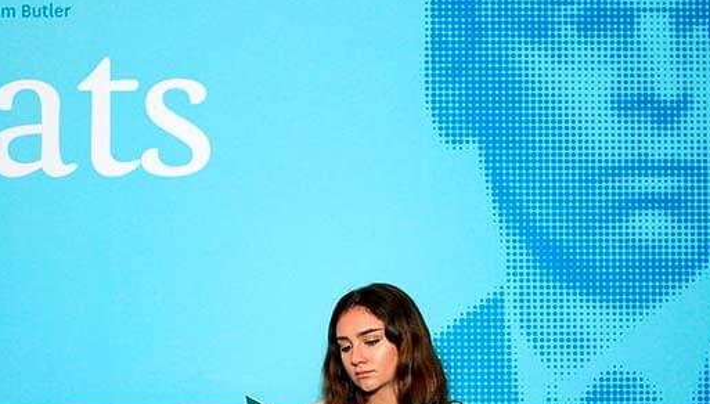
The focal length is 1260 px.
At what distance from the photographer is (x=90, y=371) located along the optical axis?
156 inches

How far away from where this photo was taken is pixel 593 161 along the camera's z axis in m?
4.05

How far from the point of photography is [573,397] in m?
4.05

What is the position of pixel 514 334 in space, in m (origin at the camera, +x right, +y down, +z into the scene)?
(0.50, 0.42, 4.03)

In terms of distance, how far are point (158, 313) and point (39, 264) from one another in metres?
0.41

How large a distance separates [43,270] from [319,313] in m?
0.88

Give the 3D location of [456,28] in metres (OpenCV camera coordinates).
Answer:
(0.32, -0.56, 4.03)

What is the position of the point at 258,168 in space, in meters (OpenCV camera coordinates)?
(-0.31, -0.11, 4.00)

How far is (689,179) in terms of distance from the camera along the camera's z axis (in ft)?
13.3

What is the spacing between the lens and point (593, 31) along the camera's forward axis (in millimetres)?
4055

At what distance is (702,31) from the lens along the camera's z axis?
13.3 ft

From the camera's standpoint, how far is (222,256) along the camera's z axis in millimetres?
3992

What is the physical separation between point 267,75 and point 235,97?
0.12m

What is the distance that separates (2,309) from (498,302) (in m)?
1.58

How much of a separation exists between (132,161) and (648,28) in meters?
1.70

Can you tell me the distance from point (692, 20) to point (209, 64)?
155 cm

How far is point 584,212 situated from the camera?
13.3 feet

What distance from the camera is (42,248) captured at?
397 cm
